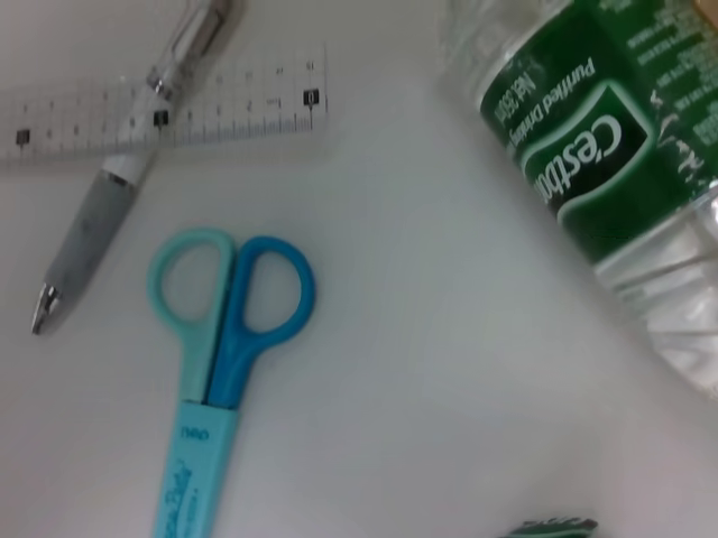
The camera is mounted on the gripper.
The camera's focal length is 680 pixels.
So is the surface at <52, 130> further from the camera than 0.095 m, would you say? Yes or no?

yes

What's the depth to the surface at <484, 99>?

About 18.4 cm.

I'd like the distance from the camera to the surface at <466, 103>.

It's 22.1 cm away.

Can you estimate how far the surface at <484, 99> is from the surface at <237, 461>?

I get 12.8 cm.

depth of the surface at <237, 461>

Around 20.7 cm.

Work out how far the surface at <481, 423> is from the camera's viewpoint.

The depth is 20.2 cm.

